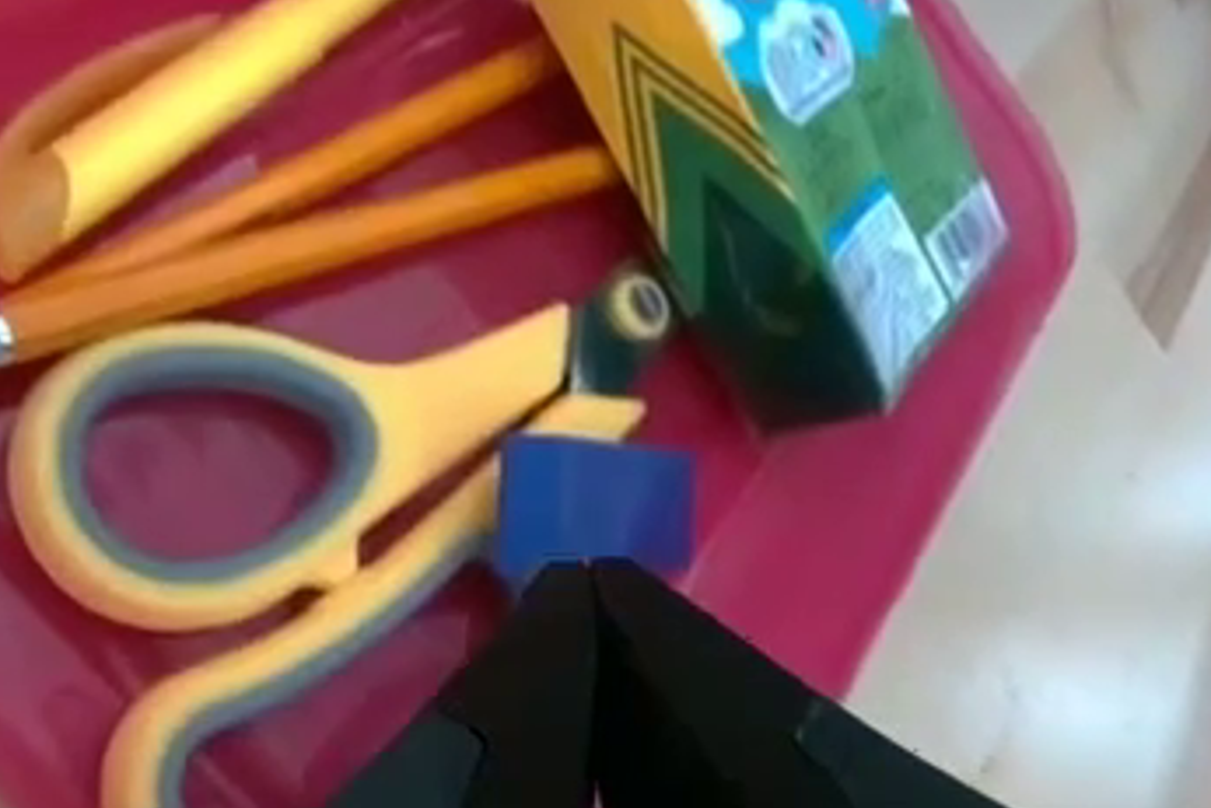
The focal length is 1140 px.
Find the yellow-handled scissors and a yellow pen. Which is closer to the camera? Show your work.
Yellow-handled scissors: at (540, 379), depth ≈ 17.6 cm
Yellow pen: at (127, 145), depth ≈ 14.7 cm
Comparison: 14.7 < 17.6
Closer: yellow pen
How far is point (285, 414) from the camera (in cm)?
15.7
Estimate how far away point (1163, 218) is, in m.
0.34
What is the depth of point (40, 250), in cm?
14.2
